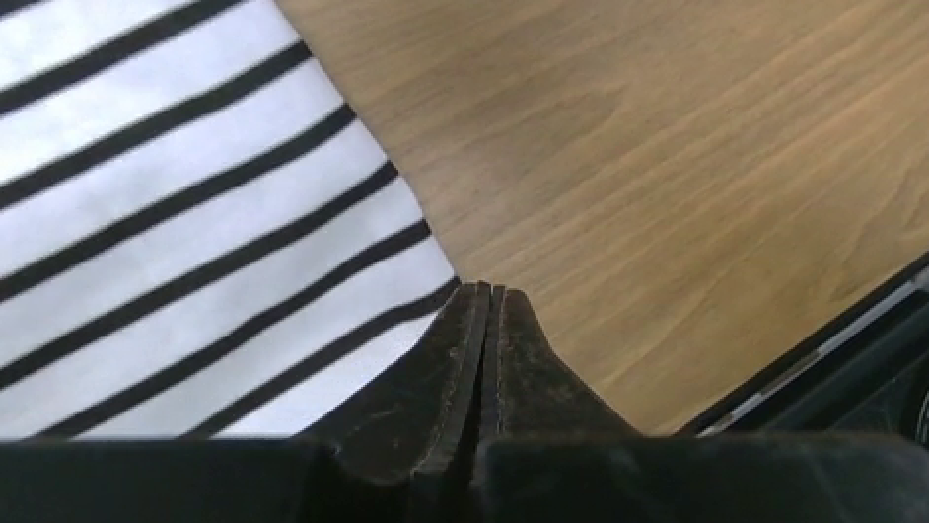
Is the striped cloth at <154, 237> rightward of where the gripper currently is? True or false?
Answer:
false
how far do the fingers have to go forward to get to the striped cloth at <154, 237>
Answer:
35mm
